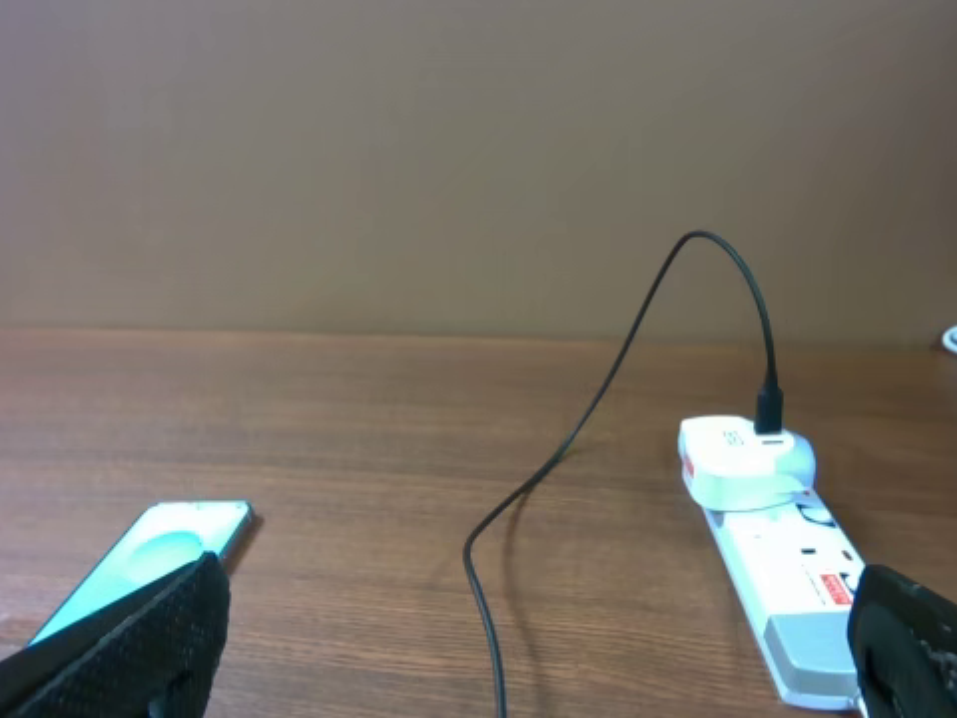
fingertip plane to the phone: 230mm
side offset the phone: 214mm to the left
